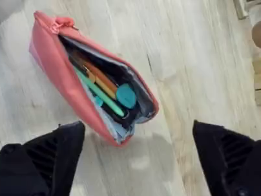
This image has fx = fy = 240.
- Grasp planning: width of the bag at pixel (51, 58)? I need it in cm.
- About 9.0 centimeters.
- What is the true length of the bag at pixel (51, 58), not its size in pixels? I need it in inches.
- About 8.3 inches.
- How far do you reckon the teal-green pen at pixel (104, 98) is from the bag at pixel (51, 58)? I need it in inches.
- About 3.8 inches.
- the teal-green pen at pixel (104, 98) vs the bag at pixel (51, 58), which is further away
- The teal-green pen.
